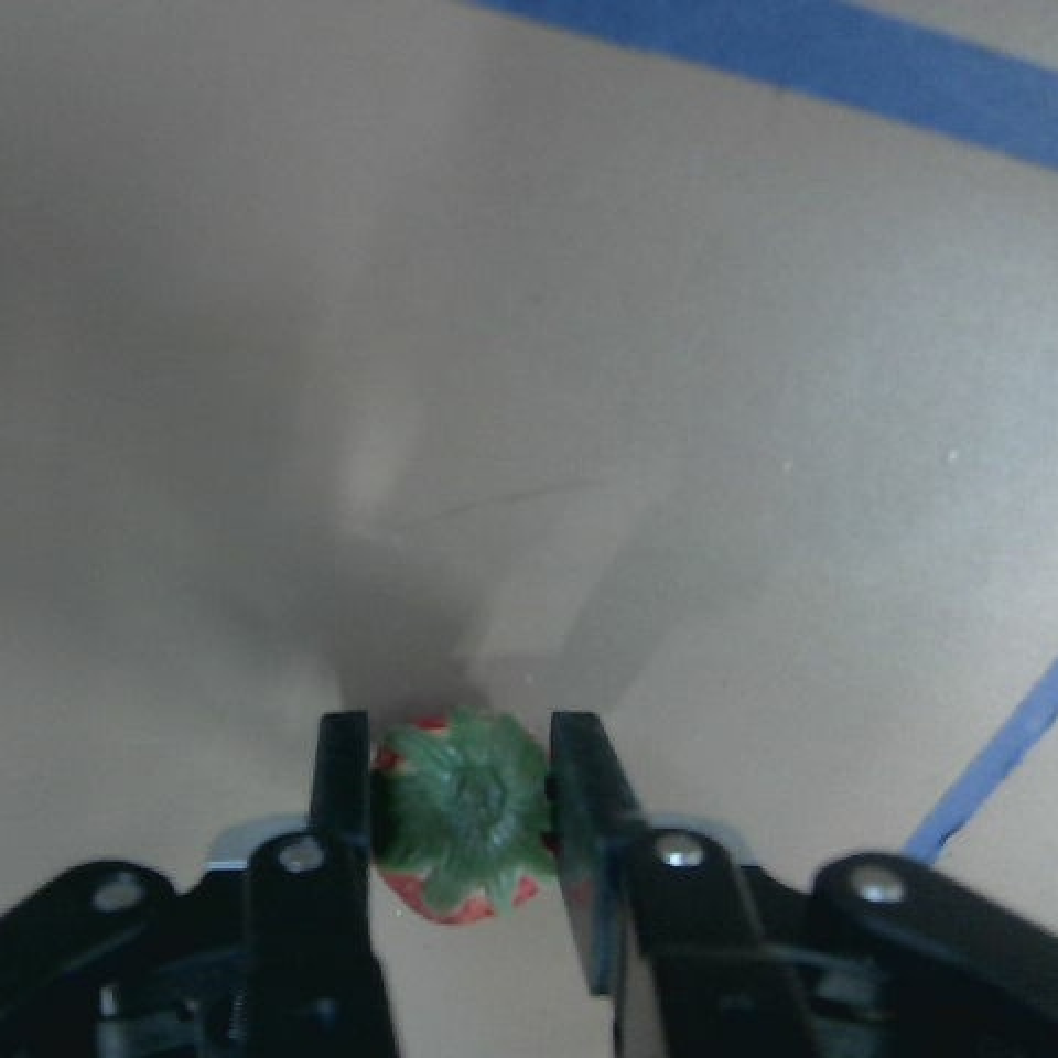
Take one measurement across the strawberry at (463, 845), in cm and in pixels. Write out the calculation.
True size ~ 3.0 cm
Opposite edges: (457, 713), (467, 922)
Apparent size = sqrt((467 - 457)**2 + (922 - 713)**2) = 209 px
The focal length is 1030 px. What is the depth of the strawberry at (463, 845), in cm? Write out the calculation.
Distance = focal length * true size / apparent size = 1030 * 3.0 / 209 = 14.8 cm
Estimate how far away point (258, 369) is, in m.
0.13
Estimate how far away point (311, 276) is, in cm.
12.2
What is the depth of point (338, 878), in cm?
10.8
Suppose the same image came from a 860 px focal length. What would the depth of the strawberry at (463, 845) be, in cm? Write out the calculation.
Distance = focal length * true size / apparent size = 860 * 3.0 / 209 = 12.3 cm
